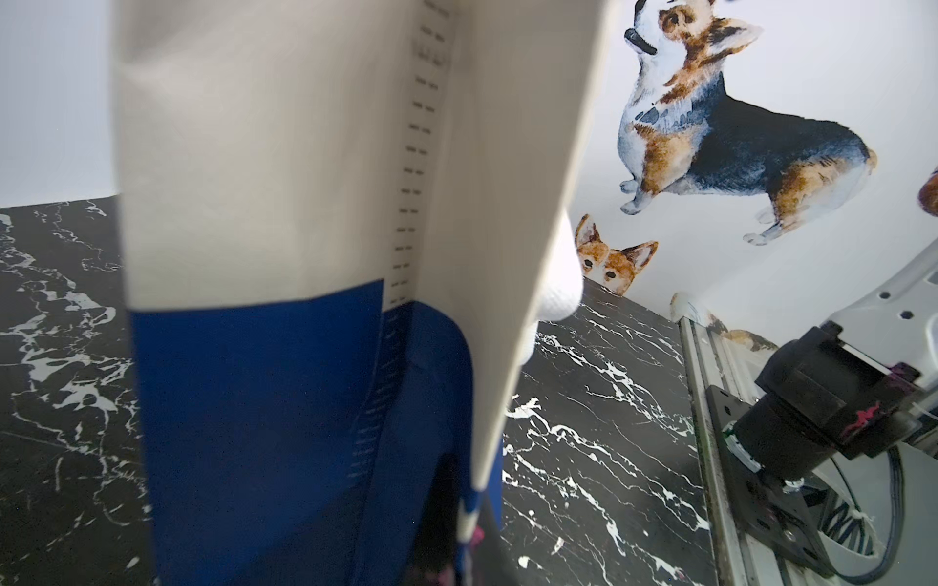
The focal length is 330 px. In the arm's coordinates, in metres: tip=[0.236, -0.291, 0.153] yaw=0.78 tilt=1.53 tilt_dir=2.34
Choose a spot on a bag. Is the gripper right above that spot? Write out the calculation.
Bag: at (263, 243)
Spot straight below the gripper: below the image
Offset right in the image ≈ -0.053 m
Offset up in the image ≈ -0.004 m
Image right, in the arm's axes = (cos(yaw), sin(yaw)) = (cos(0.78), sin(0.78)) = (0.711, 0.703)
Image up, in the arm's axes = (-sin(yaw), cos(yaw)) = (-0.703, 0.711)
Move = offset right * image right + offset up * image up = -0.053 * (0.711, 0.703) + (-0.004) * (-0.703, 0.711) = (-0.035, -0.040) m
New position = tip + move = (0.236, -0.291) + (-0.035, -0.040) = (0.201, -0.331) m
Distance to move = sqrt((-0.035)^2 + (-0.040)^2) = 0.053 m
Lined up (within 0.02 m)? 0.053 >= 0.02, so no
